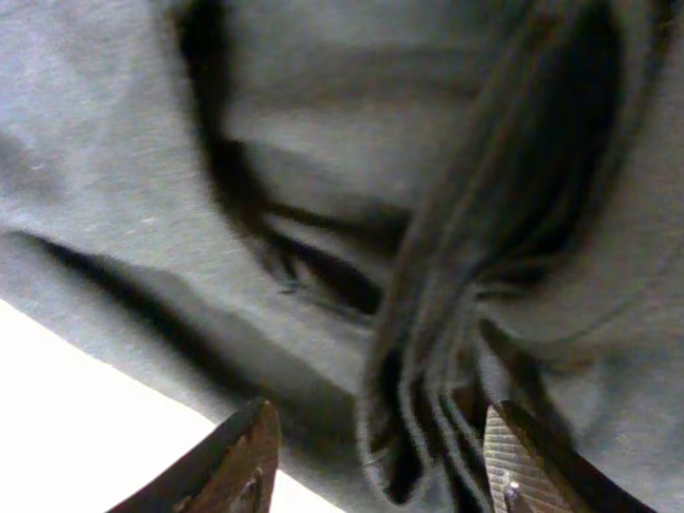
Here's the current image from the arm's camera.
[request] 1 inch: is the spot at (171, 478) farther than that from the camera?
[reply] Yes
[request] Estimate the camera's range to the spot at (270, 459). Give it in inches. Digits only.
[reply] 3.6
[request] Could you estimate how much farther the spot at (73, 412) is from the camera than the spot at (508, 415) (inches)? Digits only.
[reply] 5.3
